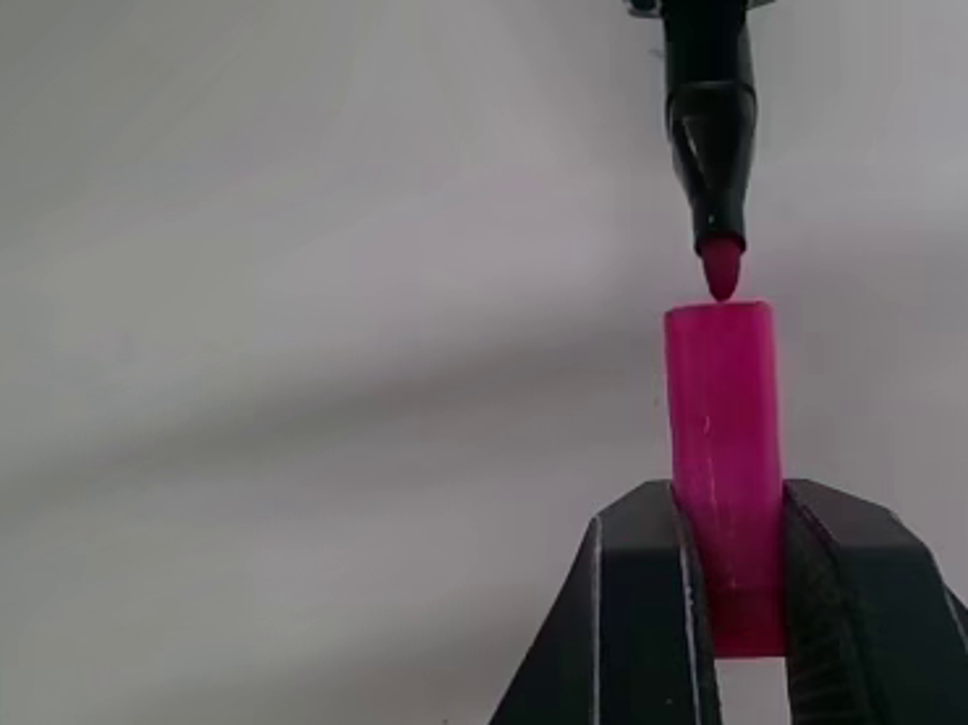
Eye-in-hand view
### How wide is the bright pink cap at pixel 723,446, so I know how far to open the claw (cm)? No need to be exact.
I'd say 1 cm.

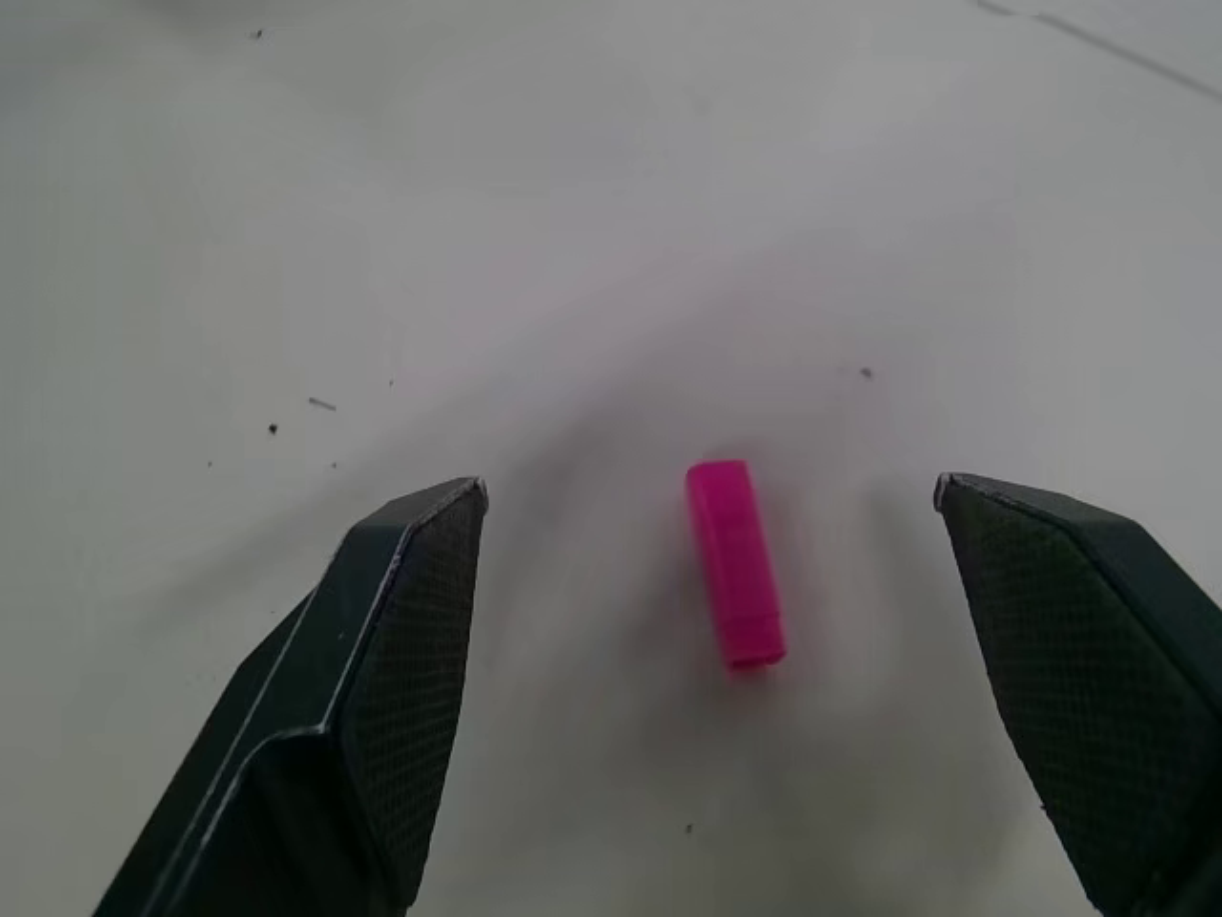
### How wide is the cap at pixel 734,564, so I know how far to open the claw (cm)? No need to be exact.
I'd say 1 cm.

